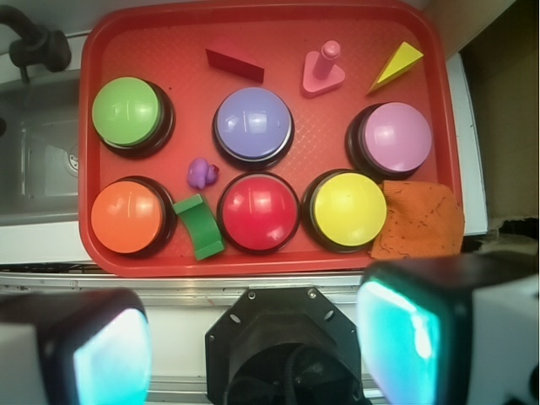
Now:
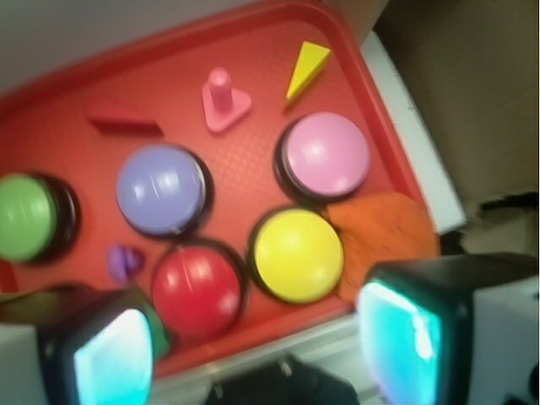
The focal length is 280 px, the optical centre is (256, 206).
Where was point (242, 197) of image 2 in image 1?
[312, 154]
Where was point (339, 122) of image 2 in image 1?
[414, 116]
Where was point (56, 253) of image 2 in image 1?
[146, 152]
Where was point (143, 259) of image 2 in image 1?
[218, 178]
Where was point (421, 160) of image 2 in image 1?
[467, 171]
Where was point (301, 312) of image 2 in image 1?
[335, 256]
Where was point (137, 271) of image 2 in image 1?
[209, 187]
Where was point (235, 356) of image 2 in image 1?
[269, 278]
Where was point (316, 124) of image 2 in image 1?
[395, 111]
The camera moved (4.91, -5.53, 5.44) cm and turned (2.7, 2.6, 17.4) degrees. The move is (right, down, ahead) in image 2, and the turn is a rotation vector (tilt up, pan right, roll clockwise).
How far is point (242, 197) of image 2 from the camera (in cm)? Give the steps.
Match in image 1: (312, 154)
Lens distortion: small
Without the rotation = (312, 154) rotated by (-2.7, -2.6, -17.4) degrees = (283, 155)
Disparity in y = 155 − 197 = -42 px
Pixels from centre = 155 − 206 = -51 px
Depth = (focal length × move down − pixels from centre × move ahead) ÷ disparity = (280 × (-5.53) − (-51) × 5.44) ÷ (-42) = (-1548.4 − (-277.44)) ÷ (-42) = -1270.96 ÷ (-42) = 30.3 cm
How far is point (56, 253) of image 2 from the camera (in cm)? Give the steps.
Match in image 1: (146, 152)
Lens distortion: too large to triangulate
Depth ≈ 28.5 cm
